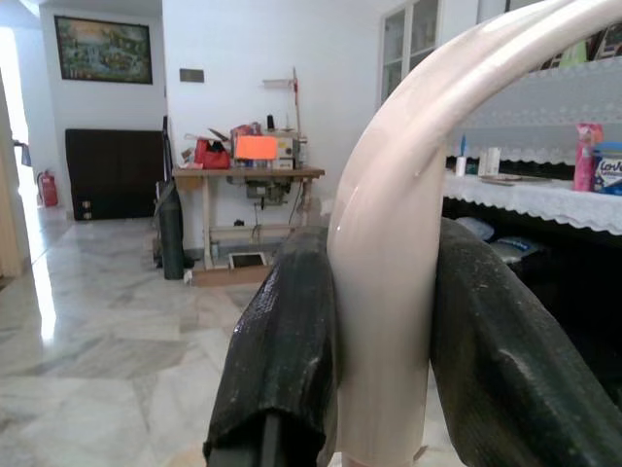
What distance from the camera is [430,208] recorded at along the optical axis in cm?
6.9

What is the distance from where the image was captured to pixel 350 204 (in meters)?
0.07

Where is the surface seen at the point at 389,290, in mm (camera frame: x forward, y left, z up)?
(71, -14, -12)

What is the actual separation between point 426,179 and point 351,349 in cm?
3.6

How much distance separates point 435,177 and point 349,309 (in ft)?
0.10

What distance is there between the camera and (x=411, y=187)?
0.07 m

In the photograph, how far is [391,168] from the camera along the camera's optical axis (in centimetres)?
6.5

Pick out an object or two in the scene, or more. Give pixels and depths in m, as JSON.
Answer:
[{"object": "blue carton", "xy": [608, 166], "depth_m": 1.281}]

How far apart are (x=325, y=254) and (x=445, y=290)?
2.3 cm

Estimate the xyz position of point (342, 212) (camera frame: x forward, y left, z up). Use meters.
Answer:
(0.071, -0.006, 0.002)

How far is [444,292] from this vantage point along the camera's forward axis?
2.73 inches

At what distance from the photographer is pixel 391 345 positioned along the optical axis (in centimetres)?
7.6

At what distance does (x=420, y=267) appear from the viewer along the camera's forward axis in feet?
0.23

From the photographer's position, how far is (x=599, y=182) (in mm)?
1323
